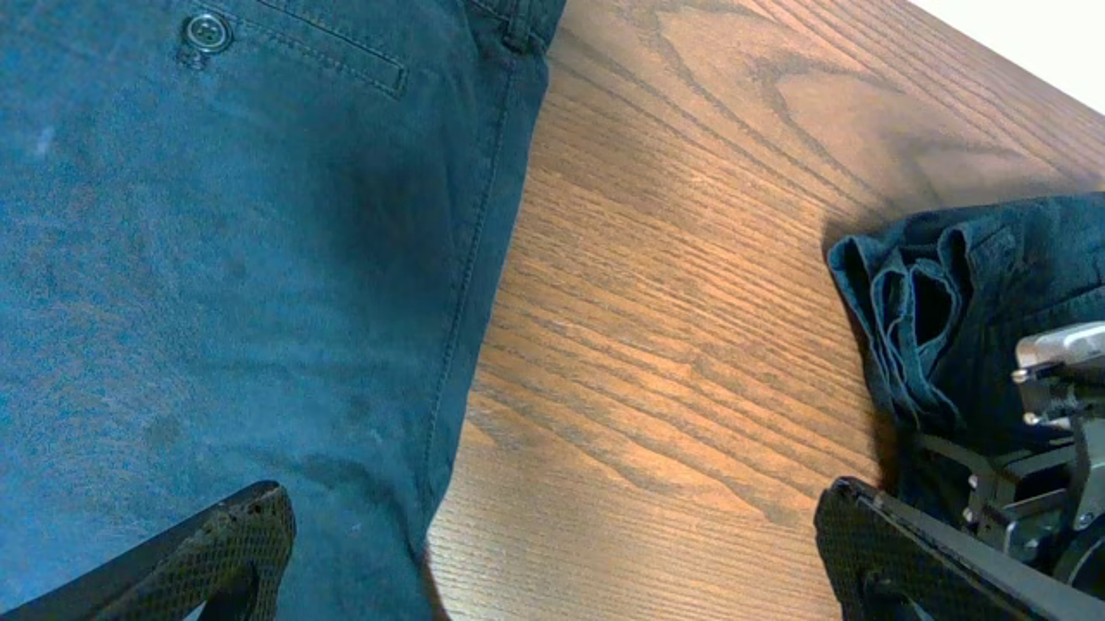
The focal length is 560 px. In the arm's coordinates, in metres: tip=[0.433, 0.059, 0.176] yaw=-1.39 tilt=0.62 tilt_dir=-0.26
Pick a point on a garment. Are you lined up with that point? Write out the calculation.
Garment: pixel (266, 147)
Going straight down, the gripper lands at: (446, 418)
Offset right in the picture ≈ -0.074 m
Offset up in the picture ≈ 0.103 m
Picture right, in the arm's axes = (cos(yaw), sin(yaw)) = (cos(-1.39), sin(-1.39)) = (0.180, -0.984)
Picture up, in the arm's axes = (-sin(yaw), cos(yaw)) = (0.984, 0.180)
Move = offset right × picture right + offset up × picture up = -0.074 × (0.180, -0.984) + 0.103 × (0.984, 0.180) = (0.088, 0.091) m
Goal = tip + move = (0.433, 0.059) + (0.088, 0.091) = (0.521, 0.150) m
Distance to move = √(0.088² + 0.091²) = 0.127 m
Lined up (within 0.02 m)? 0.127 ≥ 0.02, so no
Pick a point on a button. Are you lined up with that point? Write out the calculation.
Button: pixel (204, 26)
Going straight down, the gripper lands at: (446, 418)
Offset right in the picture ≈ -0.097 m
Offset up in the picture ≈ 0.145 m
Picture right, in the arm's axes = (cos(yaw), sin(yaw)) = (cos(-1.39), sin(-1.39)) = (0.180, -0.984)
Picture up, in the arm's axes = (-sin(yaw), cos(yaw)) = (0.984, 0.180)
Move = offset right × picture right + offset up × picture up = -0.097 × (0.180, -0.984) + 0.145 × (0.984, 0.180) = (0.125, 0.122) m
Goal = tip + move = (0.433, 0.059) + (0.125, 0.122) = (0.558, 0.181) m
Distance to move = √(0.125² + 0.122²) = 0.175 m
Lined up (within 0.02 m)? 0.175 ≥ 0.02, so no
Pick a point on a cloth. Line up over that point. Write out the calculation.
Cloth: pixel (976, 276)
Going straight down, the gripper lands at: (446, 418)
Offset right in the picture ≈ 0.294 m
Offset up in the picture ≈ 0.079 m
Picture right, in the arm's axes = (cos(yaw), sin(yaw)) = (cos(-1.39), sin(-1.39)) = (0.180, -0.984)
Picture up, in the arm's axes = (-sin(yaw), cos(yaw)) = (0.984, 0.180)
Move = offset right × picture right + offset up × picture up = 0.294 × (0.180, -0.984) + 0.079 × (0.984, 0.180) = (0.131, -0.275) m
Goal = tip + move = (0.433, 0.059) + (0.131, -0.275) = (0.564, -0.216) m
Distance to move = √(0.131² + (-0.275)²) = 0.305 m
Already lined up (within 0.02 m)? 0.305 ≥ 0.02, so no
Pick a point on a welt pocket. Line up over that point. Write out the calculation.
Welt pocket: pixel (266, 26)
Going straight down, the gripper lands at: (446, 418)
Offset right in the picture ≈ -0.076 m
Offset up in the picture ≈ 0.150 m
Picture right, in the arm's axes = (cos(yaw), sin(yaw)) = (cos(-1.39), sin(-1.39)) = (0.180, -0.984)
Picture up, in the arm's axes = (-sin(yaw), cos(yaw)) = (0.984, 0.180)
Move = offset right × picture right + offset up × picture up = -0.076 × (0.180, -0.984) + 0.150 × (0.984, 0.180) = (0.134, 0.102) m
Goal = tip + move = (0.433, 0.059) + (0.134, 0.102) = (0.567, 0.161) m
Distance to move = √(0.134² + 0.102²) = 0.168 m
Already lined up (within 0.02 m)? 0.168 ≥ 0.02, so no
